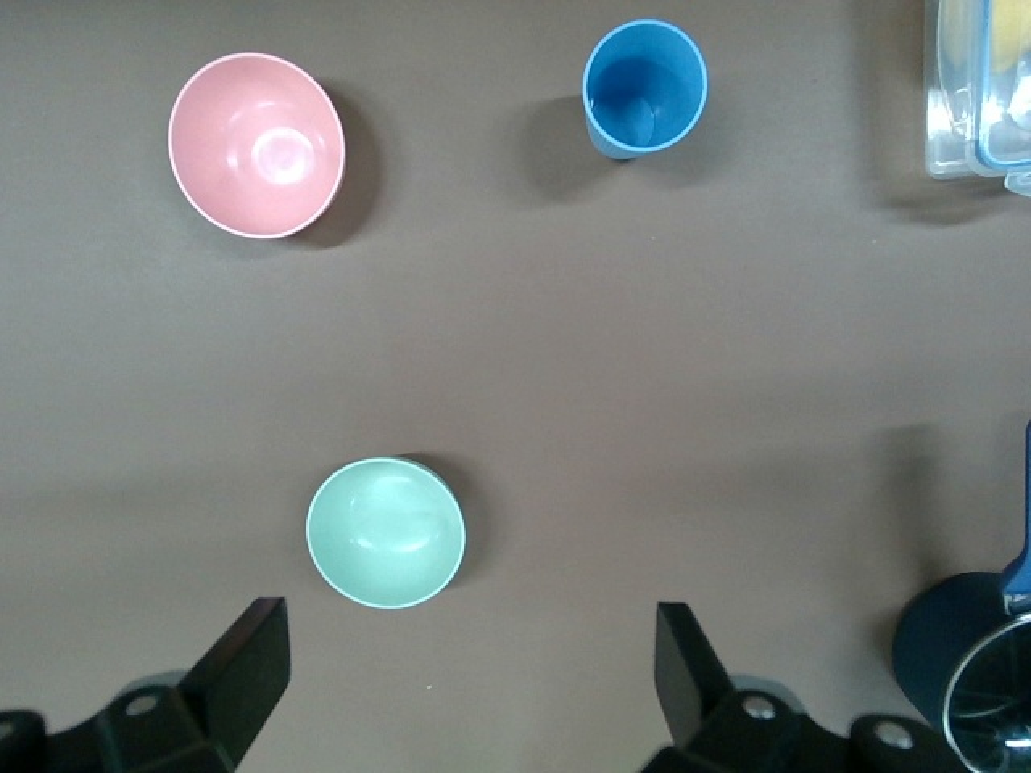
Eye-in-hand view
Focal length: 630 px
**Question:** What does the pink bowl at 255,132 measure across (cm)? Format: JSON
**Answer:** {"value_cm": 14}

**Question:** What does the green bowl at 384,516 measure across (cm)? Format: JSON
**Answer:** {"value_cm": 14}

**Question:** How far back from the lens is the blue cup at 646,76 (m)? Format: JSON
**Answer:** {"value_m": 0.48}

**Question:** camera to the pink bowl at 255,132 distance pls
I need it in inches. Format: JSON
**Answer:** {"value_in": 20}

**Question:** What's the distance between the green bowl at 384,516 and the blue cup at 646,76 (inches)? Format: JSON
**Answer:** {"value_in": 17}

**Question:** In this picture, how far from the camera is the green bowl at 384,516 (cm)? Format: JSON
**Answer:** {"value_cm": 58}

